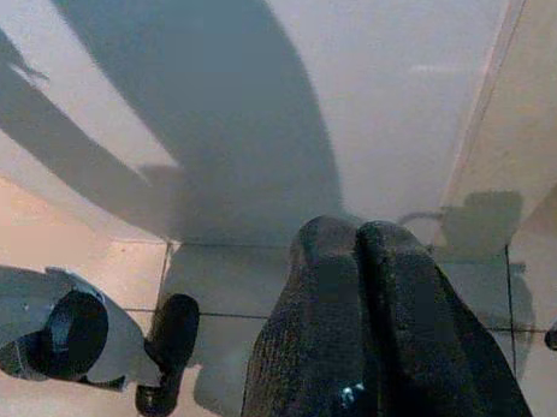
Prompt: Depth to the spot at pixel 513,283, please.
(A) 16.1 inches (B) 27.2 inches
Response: B

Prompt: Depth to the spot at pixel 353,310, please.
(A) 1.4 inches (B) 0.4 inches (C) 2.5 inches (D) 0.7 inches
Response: C

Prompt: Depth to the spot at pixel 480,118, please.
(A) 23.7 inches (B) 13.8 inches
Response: B

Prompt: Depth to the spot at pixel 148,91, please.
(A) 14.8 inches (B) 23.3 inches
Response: A

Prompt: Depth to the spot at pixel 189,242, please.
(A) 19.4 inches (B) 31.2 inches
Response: B

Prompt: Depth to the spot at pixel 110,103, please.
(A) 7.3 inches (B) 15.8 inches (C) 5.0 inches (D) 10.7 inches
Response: B

